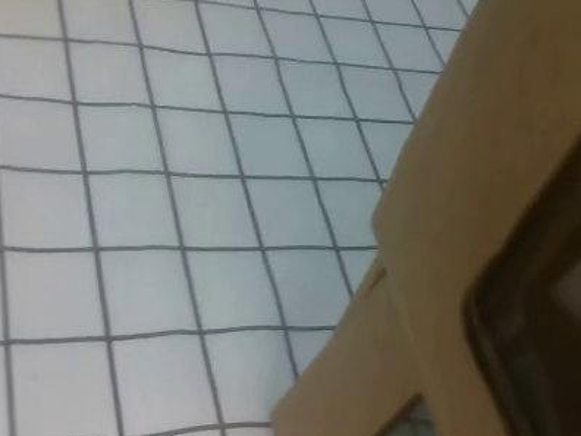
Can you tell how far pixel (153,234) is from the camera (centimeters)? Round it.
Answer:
Approximately 42 cm.
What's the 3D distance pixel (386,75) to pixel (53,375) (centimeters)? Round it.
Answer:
It comes to 29 cm.
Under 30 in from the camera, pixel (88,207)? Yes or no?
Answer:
Yes
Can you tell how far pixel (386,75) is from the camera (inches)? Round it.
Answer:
Roughly 22 in.
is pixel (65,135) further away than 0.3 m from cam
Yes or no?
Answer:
Yes
